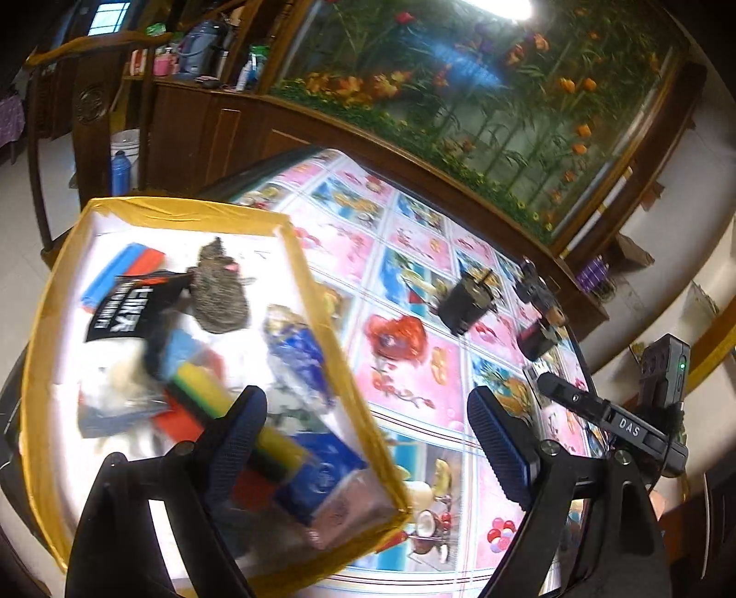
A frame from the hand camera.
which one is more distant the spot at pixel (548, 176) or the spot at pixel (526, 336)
The spot at pixel (548, 176).

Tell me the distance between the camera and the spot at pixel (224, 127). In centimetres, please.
108.1 cm.

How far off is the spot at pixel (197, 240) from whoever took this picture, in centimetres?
25.2 cm.

